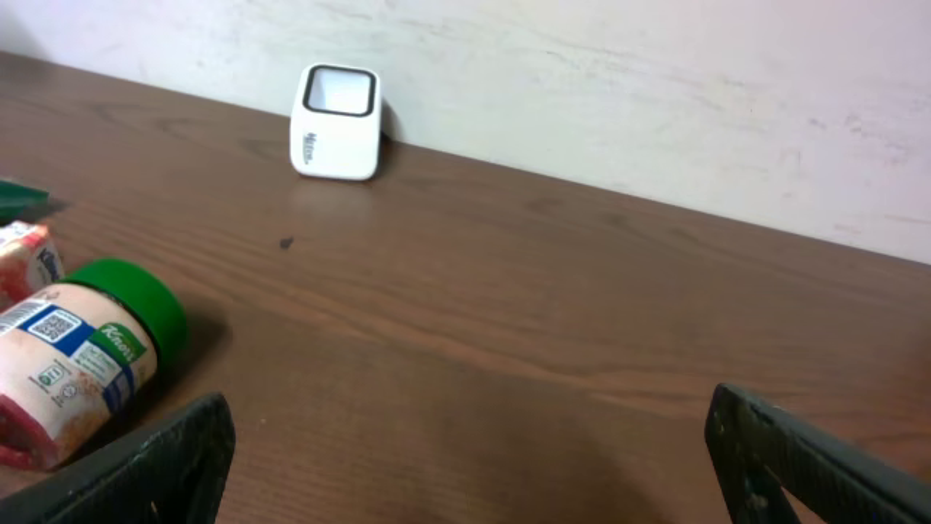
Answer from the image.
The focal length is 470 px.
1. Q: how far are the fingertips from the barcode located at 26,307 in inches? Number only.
8.9
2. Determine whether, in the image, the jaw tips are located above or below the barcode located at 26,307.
below
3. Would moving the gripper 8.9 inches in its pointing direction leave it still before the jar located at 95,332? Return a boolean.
false
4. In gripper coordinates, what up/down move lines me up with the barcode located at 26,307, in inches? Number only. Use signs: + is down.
1.4
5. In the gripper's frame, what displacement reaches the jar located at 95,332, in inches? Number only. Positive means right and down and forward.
[-6.6, 1.9, 4.2]
